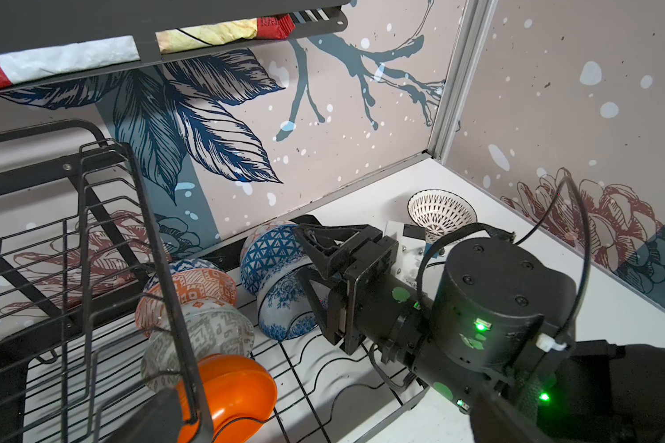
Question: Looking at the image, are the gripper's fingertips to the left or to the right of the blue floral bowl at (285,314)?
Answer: Right

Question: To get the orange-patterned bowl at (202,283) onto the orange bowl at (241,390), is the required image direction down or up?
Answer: Down

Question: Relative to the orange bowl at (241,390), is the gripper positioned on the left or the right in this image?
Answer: Right

